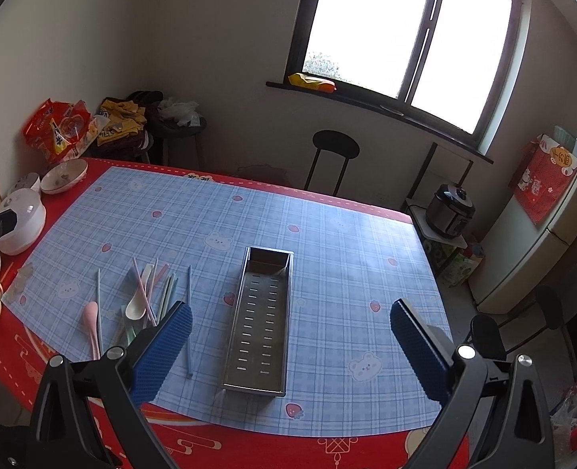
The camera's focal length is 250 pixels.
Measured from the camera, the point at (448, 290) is 159.3 cm away.
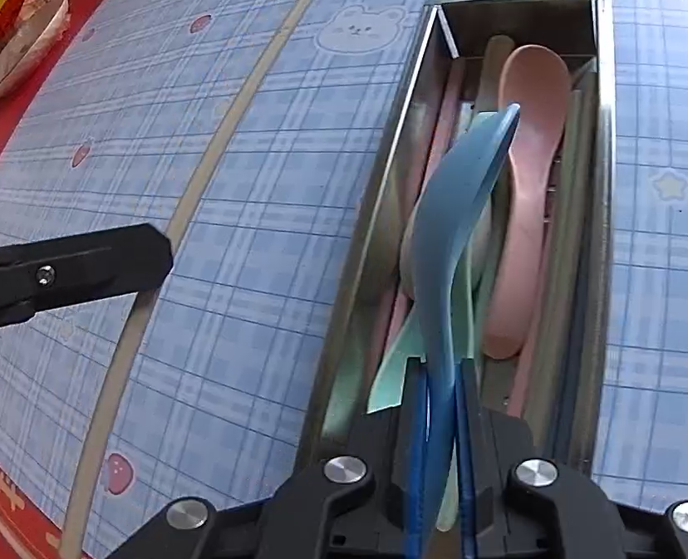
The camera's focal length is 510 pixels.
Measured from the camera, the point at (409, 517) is 7.3 cm away.
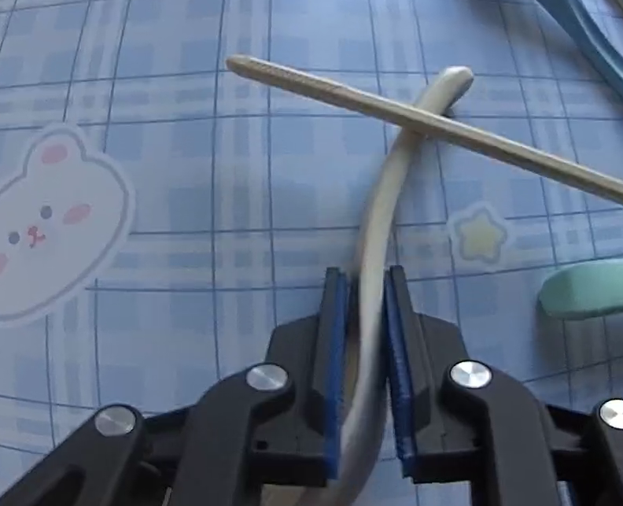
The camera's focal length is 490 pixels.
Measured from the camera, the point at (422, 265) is 13.7 cm away.
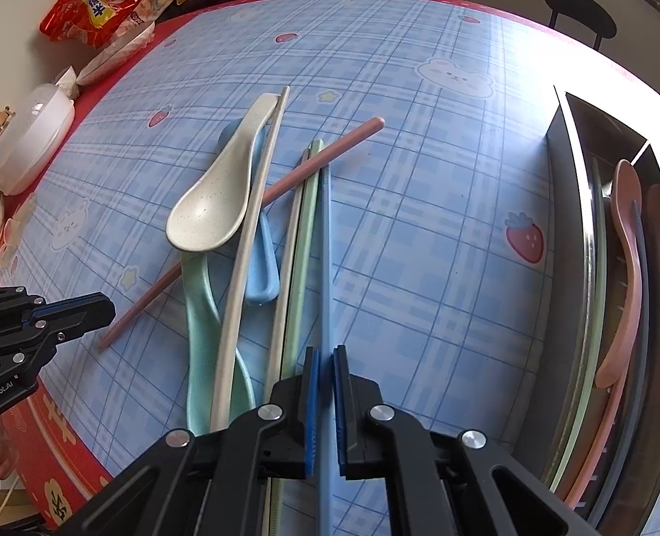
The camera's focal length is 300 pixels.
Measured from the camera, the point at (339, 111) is 19.2 cm away.
